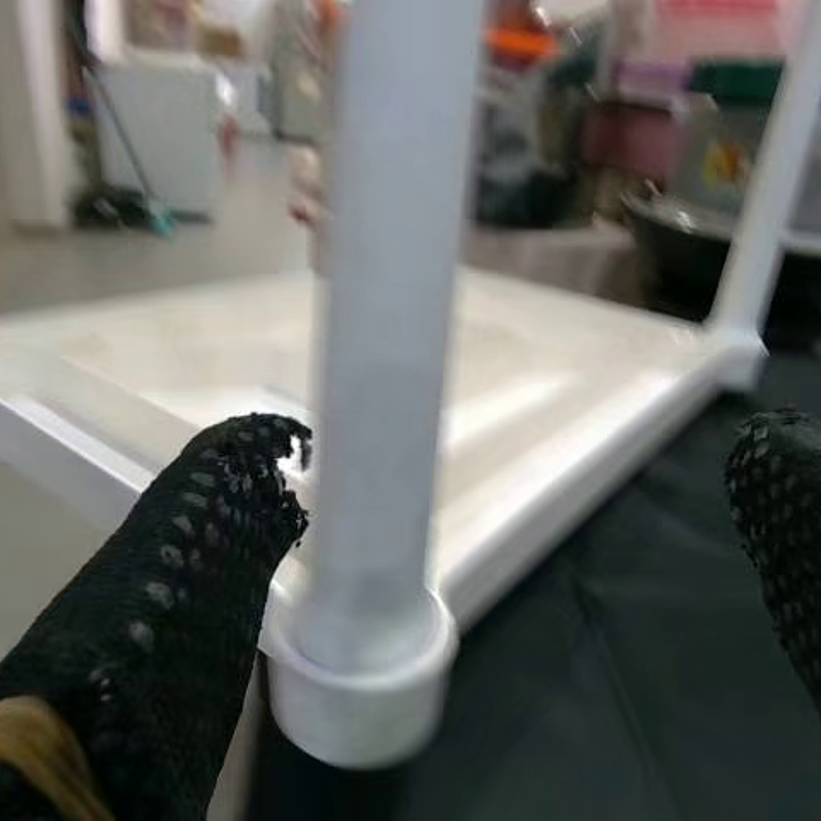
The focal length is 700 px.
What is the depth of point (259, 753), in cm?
23.7
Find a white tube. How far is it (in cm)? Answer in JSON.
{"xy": [753, 265], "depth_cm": 57.5}
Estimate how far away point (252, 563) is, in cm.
8.3
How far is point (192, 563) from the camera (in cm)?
7.0
